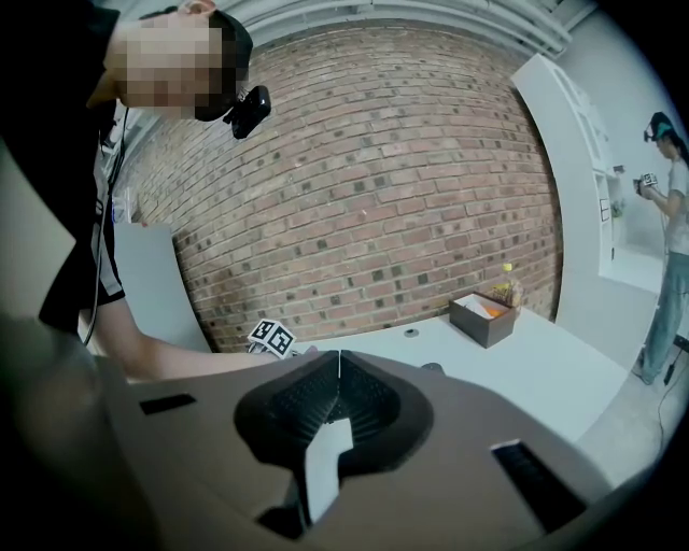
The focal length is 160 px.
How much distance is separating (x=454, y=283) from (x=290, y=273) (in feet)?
2.318

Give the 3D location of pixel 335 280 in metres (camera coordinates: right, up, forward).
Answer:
(-0.032, -0.036, 0.653)

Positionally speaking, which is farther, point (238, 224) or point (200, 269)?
point (200, 269)

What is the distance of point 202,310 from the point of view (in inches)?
29.05

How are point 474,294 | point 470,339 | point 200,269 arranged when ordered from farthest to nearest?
point 200,269 > point 474,294 > point 470,339

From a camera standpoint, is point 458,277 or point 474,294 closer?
point 474,294

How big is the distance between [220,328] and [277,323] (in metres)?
0.684

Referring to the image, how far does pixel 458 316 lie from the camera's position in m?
0.497

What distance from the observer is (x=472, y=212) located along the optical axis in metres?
0.558

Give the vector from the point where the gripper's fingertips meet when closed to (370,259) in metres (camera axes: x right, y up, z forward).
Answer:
(0.115, 0.098, 0.521)

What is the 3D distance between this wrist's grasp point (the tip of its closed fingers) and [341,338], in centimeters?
61.5

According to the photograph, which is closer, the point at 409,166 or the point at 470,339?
the point at 470,339

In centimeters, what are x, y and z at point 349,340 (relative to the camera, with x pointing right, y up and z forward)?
(2.5, -28.7, 64.2)

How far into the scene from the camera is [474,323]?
41.3 cm

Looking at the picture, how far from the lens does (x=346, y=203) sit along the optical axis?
0.592 meters

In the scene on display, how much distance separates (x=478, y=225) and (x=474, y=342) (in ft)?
1.580

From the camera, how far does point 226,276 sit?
685 mm

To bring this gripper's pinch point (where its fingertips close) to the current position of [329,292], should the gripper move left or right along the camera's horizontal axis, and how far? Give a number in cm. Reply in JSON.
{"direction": "left", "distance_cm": 4.8}

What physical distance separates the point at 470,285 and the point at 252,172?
1.083 metres

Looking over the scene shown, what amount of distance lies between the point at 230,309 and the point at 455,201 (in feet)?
3.767

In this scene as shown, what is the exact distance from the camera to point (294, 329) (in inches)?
27.99

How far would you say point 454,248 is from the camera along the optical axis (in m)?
0.593

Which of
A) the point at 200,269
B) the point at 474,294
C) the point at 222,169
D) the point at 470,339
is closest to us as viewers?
the point at 470,339

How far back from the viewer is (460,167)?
52.4 cm

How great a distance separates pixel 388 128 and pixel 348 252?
539 millimetres

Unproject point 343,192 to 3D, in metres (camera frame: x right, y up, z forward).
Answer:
(0.002, 0.304, 0.584)

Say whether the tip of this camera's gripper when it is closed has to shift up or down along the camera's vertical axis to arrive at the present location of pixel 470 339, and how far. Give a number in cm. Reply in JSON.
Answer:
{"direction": "down", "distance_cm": 17.0}
